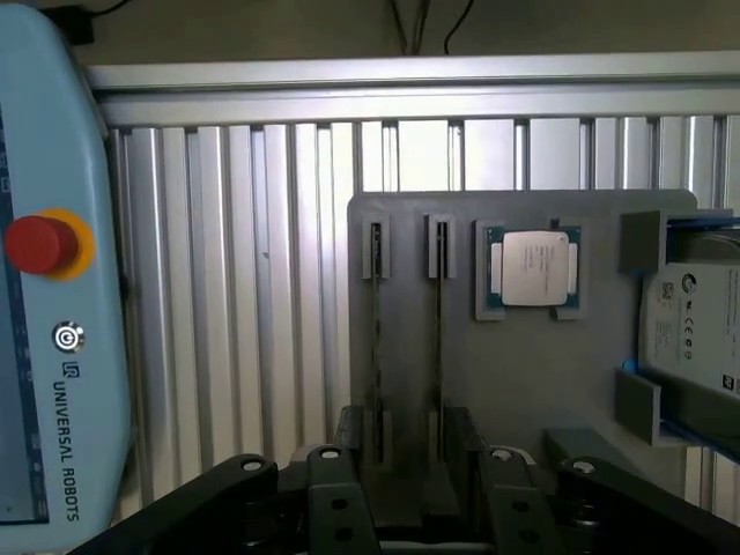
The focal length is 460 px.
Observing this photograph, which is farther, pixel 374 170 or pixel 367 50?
pixel 367 50

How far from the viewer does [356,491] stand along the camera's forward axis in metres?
0.089

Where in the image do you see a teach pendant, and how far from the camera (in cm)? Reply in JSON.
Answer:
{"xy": [46, 290], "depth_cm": 24.0}

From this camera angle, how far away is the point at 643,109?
27.2cm

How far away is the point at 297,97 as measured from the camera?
0.901ft

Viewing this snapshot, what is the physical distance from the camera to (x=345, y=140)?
276mm

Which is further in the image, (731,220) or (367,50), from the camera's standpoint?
(367,50)

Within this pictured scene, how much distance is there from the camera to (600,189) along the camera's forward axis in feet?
0.880

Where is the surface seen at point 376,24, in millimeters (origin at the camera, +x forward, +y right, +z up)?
(1110, 18, 635)

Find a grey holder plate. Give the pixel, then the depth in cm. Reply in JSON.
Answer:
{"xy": [463, 370], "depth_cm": 27.4}

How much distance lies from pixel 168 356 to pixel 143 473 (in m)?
0.078

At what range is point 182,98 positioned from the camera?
0.906ft

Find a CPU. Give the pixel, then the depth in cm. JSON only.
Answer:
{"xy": [534, 269], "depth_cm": 25.7}

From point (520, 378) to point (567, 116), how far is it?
0.531ft

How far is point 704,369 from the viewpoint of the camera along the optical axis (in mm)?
215

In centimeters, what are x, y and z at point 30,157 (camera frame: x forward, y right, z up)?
(23.5, -17.7, 6.5)

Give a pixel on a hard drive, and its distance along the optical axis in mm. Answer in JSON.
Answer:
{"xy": [694, 330], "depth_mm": 222}

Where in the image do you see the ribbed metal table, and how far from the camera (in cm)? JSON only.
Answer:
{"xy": [231, 290], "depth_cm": 28.4}

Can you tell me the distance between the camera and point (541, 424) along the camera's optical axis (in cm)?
27.6

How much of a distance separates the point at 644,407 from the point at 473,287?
11.3 cm

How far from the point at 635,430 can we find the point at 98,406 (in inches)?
11.75
